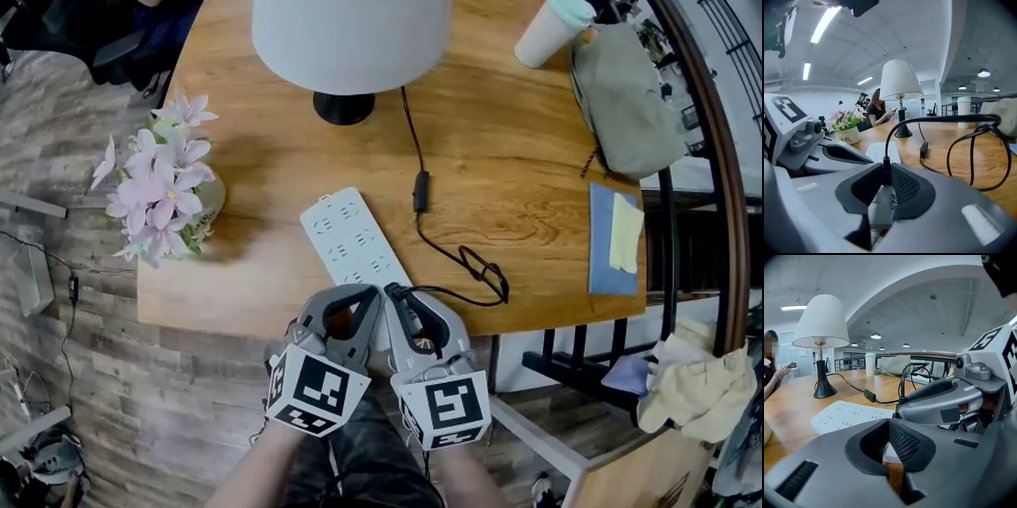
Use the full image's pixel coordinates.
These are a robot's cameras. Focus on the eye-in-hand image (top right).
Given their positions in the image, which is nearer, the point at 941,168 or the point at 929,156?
the point at 941,168

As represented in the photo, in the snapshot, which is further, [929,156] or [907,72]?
[907,72]

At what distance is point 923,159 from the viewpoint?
0.608ft

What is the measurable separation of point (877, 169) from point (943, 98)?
6395mm

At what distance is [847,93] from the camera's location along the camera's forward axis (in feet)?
14.874

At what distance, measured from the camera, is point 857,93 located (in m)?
5.158

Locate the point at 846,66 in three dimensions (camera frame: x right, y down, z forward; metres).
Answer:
(-2.324, -3.231, 2.954)

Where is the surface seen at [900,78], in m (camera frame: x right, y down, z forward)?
(0.038, -0.184, 0.256)

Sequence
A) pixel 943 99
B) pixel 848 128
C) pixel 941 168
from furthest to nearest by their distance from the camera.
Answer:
1. pixel 943 99
2. pixel 848 128
3. pixel 941 168

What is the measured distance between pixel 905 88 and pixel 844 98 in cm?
551.3

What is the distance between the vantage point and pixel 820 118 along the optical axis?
3.192m

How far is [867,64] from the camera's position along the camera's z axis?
326.1 cm

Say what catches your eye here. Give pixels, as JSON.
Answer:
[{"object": "pale lamp plug", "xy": [881, 207]}, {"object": "cord", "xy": [946, 118]}]

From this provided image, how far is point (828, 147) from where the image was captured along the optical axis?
0.311ft

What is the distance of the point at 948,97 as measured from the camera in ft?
14.869

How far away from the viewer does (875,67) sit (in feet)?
11.687

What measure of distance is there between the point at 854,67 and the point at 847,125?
15.602ft

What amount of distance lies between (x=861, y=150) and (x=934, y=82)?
4.712 meters
